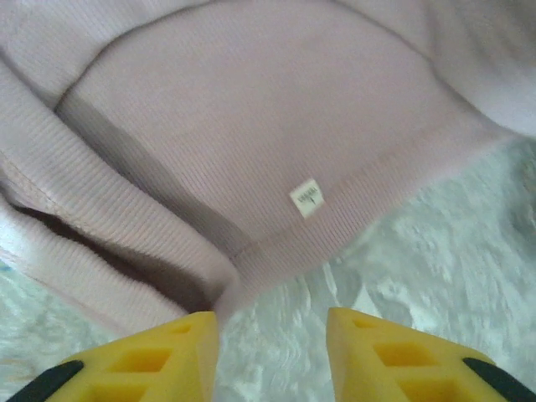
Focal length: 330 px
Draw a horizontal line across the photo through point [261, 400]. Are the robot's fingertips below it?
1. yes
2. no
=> 2.
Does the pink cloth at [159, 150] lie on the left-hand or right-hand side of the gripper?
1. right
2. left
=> 2.
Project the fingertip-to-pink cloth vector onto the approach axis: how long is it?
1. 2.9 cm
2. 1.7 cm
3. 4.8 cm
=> 3.
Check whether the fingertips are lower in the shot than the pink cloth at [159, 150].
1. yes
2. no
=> 1.
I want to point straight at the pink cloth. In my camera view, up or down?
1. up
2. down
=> 1.
